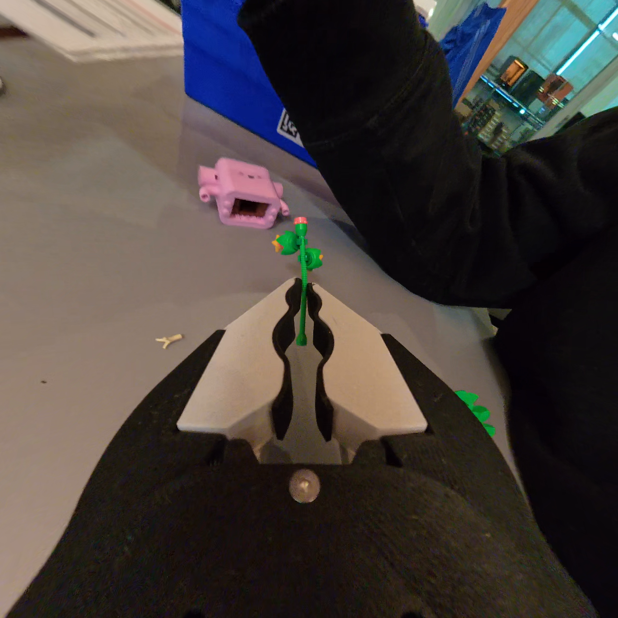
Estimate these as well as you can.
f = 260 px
the depth at the black sleeve at pixel (384, 150) (centimetres)? Roughly is fine. Return JSON. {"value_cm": 17}
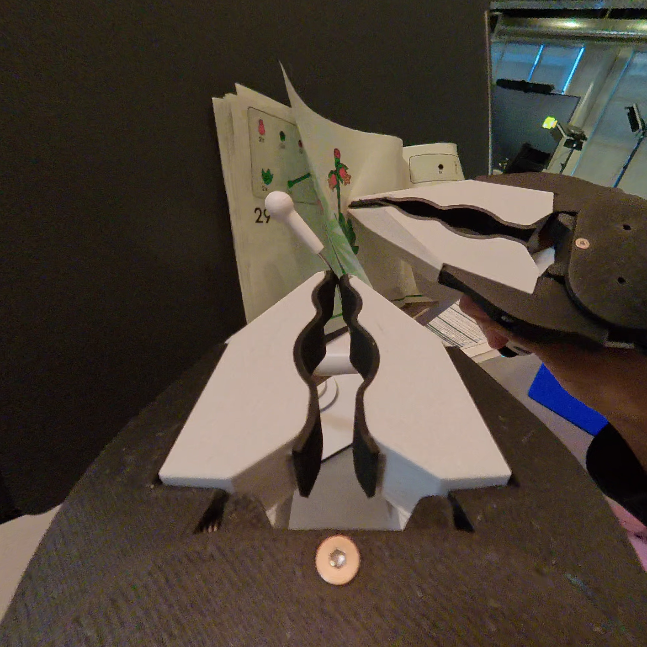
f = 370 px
the depth at the black backboard at pixel (143, 60) (centimetres)? Roughly is fine. Return JSON. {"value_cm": 11}
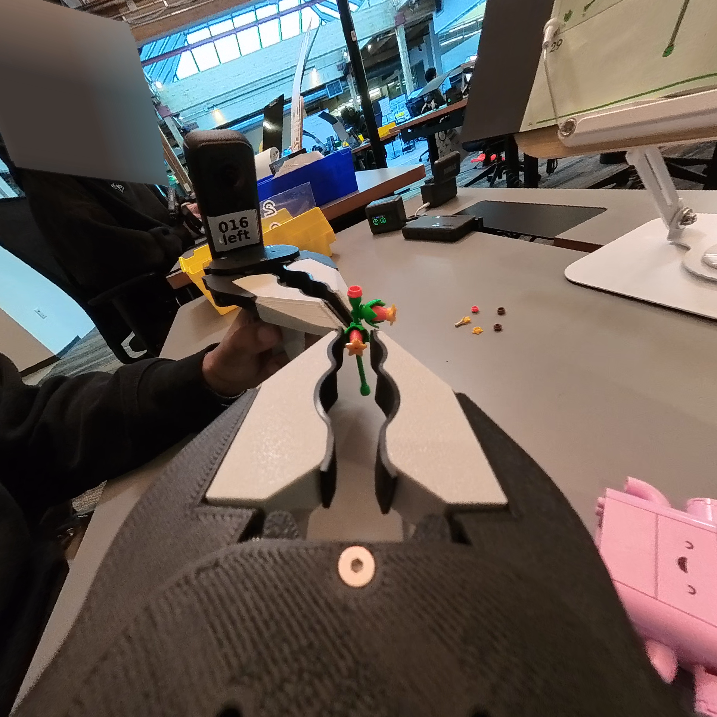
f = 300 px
the depth at the orange star at pixel (355, 345) (centimetres)? Roughly is fine. Return JSON. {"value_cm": 14}
